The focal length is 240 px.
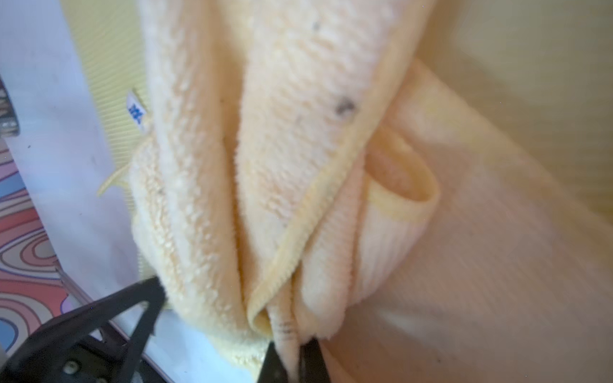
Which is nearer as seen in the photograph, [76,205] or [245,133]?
[245,133]

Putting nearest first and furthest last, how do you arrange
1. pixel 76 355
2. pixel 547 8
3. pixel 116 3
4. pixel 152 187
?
1. pixel 547 8
2. pixel 152 187
3. pixel 116 3
4. pixel 76 355

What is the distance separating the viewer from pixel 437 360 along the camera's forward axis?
84mm

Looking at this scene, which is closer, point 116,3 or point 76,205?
point 116,3

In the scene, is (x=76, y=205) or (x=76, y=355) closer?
(x=76, y=355)

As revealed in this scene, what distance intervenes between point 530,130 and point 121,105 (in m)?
0.18

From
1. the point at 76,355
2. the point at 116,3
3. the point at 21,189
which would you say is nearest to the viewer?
the point at 116,3

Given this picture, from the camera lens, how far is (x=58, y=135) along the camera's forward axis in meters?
0.22

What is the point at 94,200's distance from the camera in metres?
0.22

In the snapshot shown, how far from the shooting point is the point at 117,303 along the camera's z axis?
163 mm

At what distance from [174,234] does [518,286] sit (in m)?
0.09

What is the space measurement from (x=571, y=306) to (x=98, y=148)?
258 millimetres

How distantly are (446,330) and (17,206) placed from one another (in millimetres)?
651

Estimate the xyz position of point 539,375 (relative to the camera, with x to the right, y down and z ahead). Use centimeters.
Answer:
(6.5, 4.8, 6.8)

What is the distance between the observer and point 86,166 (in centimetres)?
20.5

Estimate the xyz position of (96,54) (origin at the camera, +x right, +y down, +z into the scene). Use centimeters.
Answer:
(-12.1, -7.3, 13.7)

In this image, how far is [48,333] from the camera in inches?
5.65

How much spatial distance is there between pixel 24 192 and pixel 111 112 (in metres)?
0.46

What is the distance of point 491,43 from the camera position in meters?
0.05

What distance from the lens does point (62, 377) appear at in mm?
142

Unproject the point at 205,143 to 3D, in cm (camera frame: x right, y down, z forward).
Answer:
(-2.4, -1.1, 5.8)

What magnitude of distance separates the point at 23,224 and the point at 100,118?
46.3 centimetres

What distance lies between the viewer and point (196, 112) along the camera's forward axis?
0.06 meters
